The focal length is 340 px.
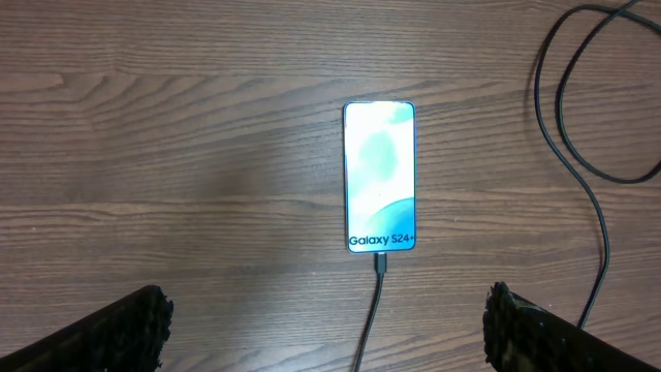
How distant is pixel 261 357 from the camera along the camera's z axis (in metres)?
0.36

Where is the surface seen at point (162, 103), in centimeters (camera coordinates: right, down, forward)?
(-16.6, -8.1, 32.7)

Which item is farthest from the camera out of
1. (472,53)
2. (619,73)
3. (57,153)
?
(619,73)

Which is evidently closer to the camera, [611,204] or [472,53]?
[472,53]

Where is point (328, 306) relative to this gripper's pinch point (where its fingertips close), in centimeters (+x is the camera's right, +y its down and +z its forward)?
(-0.2, 9.6, 26.7)

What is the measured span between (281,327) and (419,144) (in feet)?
0.81

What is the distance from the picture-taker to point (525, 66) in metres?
0.38

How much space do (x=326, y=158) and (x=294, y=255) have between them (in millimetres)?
107

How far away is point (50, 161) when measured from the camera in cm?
31.7

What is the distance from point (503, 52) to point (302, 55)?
0.733ft

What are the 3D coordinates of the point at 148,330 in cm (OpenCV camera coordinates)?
(-4.8, 3.7, 8.6)

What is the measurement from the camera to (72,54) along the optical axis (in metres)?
0.31

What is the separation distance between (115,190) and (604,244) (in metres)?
0.55

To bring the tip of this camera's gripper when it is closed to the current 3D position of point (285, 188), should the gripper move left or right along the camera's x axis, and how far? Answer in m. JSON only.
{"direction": "left", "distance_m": 0.047}

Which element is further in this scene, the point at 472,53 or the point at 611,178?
the point at 611,178

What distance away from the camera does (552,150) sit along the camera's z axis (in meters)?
0.39

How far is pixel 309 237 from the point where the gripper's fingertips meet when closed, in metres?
0.26

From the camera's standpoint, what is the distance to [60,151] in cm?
31.8

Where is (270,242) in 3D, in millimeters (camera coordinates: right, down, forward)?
(-64, 58, 349)

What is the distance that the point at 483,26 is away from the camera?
1.199 ft

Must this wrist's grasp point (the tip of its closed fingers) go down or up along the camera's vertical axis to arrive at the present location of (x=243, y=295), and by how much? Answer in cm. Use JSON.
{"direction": "down", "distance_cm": 7.9}

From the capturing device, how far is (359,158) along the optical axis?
0.35 m

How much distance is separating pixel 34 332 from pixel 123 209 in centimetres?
14.6

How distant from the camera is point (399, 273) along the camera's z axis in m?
0.37

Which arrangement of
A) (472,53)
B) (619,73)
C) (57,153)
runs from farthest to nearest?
1. (619,73)
2. (472,53)
3. (57,153)

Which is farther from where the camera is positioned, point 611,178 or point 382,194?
point 611,178

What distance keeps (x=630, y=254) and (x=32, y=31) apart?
69.2 cm
